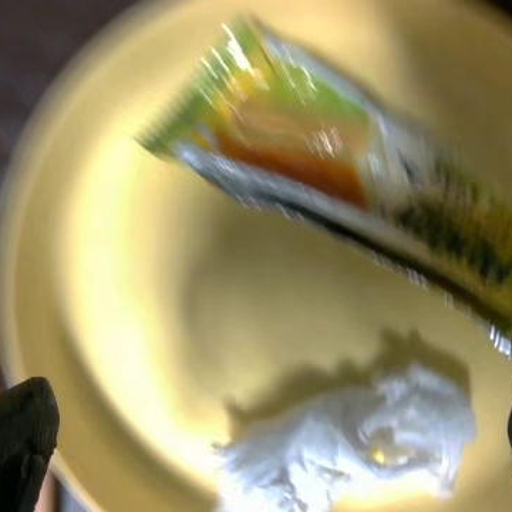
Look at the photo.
To aim at the wrapper seen at <273, 127>, must I shift up or down in what my camera sees?
[A] down [B] up
[B] up
Straight-line distance, gripper fingertips to the plate seen at <191, 310>?
[A] 2.5 cm [B] 6.1 cm [C] 9.6 cm [D] 3.9 cm
[B] 6.1 cm
Ignoring left-right and up-down, how far ahead of the fingers along the tool axis is the wrapper seen at <273, 127>?
[A] 3.3 cm [B] 1.6 cm [C] 7.1 cm [D] 0.7 cm
[C] 7.1 cm
